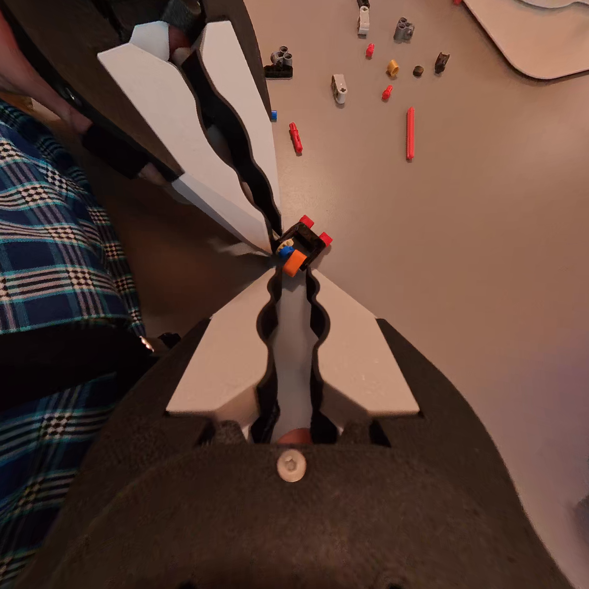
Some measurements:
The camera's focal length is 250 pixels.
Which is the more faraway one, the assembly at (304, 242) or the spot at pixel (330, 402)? The assembly at (304, 242).
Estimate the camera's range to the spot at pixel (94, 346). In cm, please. 8.5 cm.
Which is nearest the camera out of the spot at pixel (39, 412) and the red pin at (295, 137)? The spot at pixel (39, 412).
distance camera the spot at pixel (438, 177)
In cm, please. 18.5 cm.
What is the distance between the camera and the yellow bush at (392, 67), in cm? 20.2 cm.
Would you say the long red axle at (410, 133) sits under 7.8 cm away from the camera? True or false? False.
